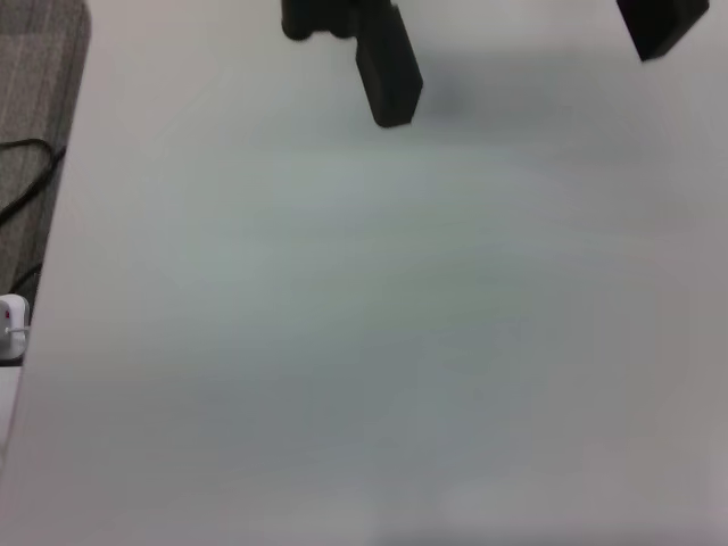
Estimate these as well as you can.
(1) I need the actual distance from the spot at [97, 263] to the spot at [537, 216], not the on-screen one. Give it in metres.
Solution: Just about 0.156 m.
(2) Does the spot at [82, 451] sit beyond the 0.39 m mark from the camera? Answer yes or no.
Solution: No
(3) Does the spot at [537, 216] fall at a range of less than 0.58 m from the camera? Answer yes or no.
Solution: Yes
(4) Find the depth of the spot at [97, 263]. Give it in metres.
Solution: Around 0.246 m.
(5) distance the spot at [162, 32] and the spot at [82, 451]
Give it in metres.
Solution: About 0.170 m, straight-line.
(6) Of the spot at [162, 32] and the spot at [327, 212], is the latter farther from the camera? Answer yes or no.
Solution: No
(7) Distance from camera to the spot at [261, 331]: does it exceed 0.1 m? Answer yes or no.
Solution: Yes
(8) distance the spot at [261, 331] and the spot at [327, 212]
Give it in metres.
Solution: Around 0.050 m, point to point.
